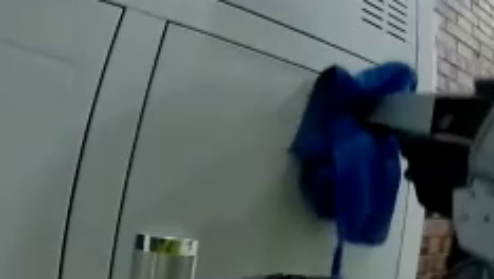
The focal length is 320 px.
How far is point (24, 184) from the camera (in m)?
0.157
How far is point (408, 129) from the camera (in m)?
0.220
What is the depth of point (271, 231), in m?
0.232
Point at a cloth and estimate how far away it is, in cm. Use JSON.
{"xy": [353, 155], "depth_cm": 23.1}
